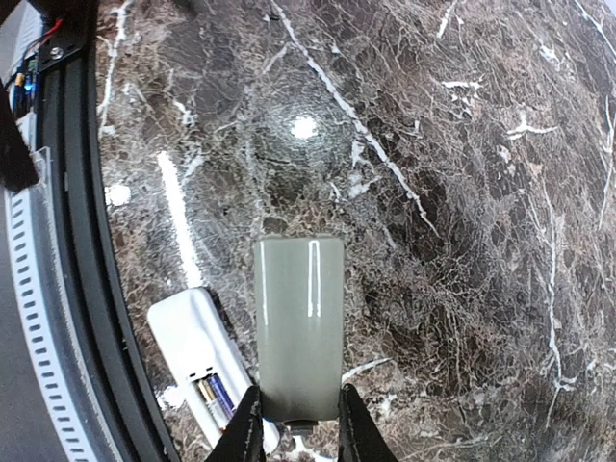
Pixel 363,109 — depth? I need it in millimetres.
~242mm
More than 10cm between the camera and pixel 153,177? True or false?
true
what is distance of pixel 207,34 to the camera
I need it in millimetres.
~255mm
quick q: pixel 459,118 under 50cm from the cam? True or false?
true
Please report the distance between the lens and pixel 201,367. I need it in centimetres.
~20.2cm
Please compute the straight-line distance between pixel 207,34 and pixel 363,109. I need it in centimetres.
~15.8cm
